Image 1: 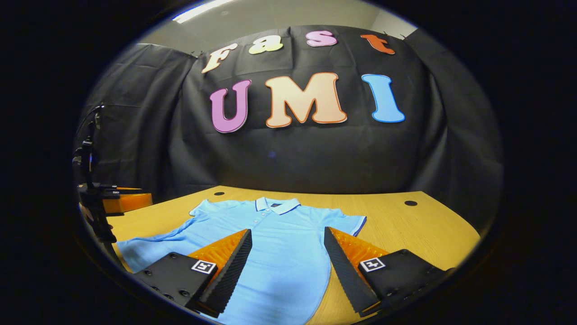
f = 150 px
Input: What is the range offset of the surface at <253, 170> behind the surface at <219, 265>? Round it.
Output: Just about 25 inches.
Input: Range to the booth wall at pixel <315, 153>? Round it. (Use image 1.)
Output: The booth wall at pixel <315, 153> sits about 25 inches away.
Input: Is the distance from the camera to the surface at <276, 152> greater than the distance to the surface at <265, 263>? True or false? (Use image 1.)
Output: True.
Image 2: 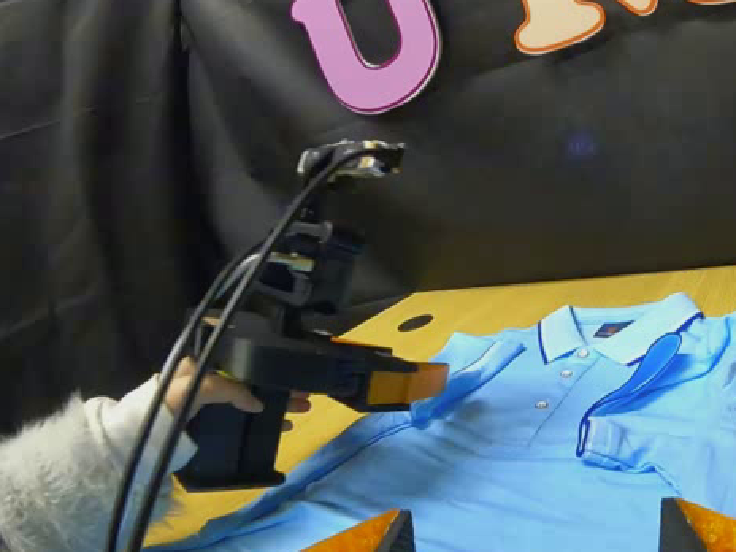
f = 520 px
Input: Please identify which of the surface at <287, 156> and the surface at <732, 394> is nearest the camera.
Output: The surface at <732, 394>.
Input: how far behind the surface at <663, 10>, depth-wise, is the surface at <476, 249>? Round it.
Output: Looks like 13 inches.
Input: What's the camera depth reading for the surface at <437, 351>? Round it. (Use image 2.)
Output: It's 23 inches away.
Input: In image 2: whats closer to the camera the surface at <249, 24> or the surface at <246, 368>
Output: That's the surface at <246, 368>.
